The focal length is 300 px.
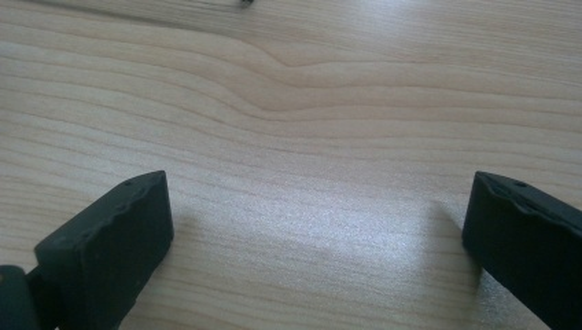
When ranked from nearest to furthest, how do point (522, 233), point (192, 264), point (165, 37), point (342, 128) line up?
point (522, 233) → point (192, 264) → point (342, 128) → point (165, 37)

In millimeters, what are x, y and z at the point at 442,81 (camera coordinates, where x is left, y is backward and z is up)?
(-65, -126, 35)

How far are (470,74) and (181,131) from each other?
0.12 meters

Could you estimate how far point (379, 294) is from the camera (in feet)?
0.29

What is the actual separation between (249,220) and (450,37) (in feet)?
0.41

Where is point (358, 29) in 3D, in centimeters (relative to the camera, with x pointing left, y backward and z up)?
(-3.2, -14.0, 6.3)

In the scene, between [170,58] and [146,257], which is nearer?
[146,257]

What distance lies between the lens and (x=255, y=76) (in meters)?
0.13

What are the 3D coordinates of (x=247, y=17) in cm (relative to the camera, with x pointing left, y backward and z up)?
(2.1, -14.4, 7.1)

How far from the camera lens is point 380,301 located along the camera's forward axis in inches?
3.50

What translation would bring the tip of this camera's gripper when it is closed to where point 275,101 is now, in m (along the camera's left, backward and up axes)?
(0.015, -0.009, 0.032)

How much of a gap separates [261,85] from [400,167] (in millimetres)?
64

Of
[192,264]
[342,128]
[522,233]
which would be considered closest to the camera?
[522,233]

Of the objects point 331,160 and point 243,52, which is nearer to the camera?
point 331,160

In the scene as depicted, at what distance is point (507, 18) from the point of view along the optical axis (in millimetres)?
143

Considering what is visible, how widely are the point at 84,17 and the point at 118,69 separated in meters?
0.04

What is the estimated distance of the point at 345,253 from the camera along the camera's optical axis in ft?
0.31

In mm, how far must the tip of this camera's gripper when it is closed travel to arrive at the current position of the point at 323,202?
12

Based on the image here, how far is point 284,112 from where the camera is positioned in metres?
0.12

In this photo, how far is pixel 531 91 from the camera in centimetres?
12.4

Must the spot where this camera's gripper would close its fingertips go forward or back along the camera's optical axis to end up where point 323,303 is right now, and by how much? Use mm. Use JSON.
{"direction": "back", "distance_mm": 24}

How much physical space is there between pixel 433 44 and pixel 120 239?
5.64 inches

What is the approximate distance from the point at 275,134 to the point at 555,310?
0.298 ft

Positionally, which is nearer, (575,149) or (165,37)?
(575,149)

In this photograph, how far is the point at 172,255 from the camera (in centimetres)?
9.5

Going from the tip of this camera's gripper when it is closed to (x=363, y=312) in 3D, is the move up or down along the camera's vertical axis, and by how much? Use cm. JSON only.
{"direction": "down", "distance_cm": 3.7}

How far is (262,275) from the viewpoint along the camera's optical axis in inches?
3.62
